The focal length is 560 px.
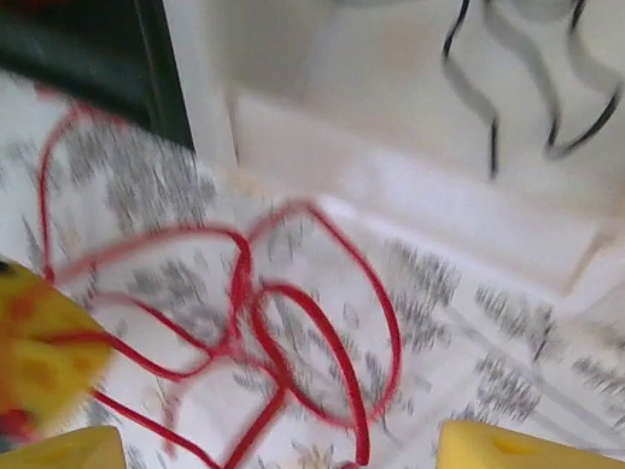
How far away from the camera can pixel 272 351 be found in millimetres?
184

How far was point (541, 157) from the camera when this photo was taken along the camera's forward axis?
15.9 cm

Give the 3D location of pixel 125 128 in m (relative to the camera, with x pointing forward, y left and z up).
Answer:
(0.212, 0.073, 0.041)

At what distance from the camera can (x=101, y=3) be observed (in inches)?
8.58

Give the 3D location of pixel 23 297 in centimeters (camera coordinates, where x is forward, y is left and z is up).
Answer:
(14.5, 7.9, -1.7)

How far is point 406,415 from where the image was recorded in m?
0.168

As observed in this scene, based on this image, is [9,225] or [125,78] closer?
[125,78]

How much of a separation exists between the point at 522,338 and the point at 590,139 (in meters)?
0.058

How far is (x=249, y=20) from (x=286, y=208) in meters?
0.065

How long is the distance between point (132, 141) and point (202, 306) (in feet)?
0.231

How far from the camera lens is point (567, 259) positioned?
12.0cm

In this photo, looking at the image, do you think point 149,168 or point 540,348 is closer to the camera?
point 540,348

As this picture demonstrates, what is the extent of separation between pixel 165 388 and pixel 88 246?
64 millimetres

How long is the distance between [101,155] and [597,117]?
172 millimetres

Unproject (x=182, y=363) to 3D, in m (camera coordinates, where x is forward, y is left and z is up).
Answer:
(0.195, 0.046, -0.046)

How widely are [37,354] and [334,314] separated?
88 mm

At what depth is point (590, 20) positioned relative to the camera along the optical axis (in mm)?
157

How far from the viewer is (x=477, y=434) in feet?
0.276

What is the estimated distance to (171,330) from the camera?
0.649 feet

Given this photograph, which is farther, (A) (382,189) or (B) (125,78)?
(B) (125,78)

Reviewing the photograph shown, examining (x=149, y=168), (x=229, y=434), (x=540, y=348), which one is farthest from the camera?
(x=149, y=168)

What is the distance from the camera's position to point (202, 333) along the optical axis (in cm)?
19.3

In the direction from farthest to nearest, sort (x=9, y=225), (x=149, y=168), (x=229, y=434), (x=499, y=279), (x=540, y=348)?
1. (x=9, y=225)
2. (x=149, y=168)
3. (x=229, y=434)
4. (x=540, y=348)
5. (x=499, y=279)
